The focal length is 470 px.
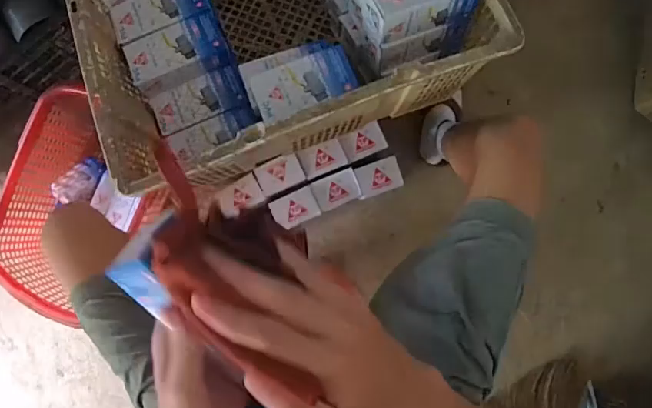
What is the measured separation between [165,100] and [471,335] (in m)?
0.49

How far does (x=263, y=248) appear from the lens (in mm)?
256

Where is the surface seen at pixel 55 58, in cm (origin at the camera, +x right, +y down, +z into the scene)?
(-53.8, -31.7, 82.7)

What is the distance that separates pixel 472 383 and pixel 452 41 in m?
0.41

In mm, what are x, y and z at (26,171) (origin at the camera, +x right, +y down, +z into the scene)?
(-608, -77, 829)

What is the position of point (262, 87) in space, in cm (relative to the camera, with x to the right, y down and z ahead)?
(-7.1, -13.9, 55.1)

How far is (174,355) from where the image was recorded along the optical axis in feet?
0.87

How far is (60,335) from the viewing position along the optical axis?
3.278 ft

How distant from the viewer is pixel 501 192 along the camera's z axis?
0.57 meters

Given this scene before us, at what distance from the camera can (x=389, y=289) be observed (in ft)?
2.06

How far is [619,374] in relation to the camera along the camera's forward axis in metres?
1.03

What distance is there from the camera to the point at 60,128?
0.88 m

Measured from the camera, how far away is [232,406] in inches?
11.59

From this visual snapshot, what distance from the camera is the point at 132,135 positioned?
1.681ft
